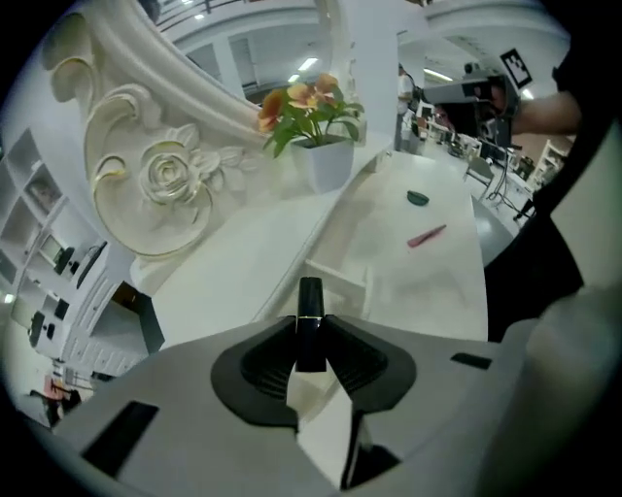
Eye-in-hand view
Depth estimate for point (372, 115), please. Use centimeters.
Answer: That's 56.9 cm.
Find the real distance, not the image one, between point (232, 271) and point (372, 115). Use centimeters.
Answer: ~91.2 cm
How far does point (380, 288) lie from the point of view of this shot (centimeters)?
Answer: 19.6 cm from the camera.
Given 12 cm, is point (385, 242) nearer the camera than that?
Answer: nope
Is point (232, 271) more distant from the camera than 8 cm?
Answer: yep
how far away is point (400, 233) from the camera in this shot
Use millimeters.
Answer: The depth is 252 mm.
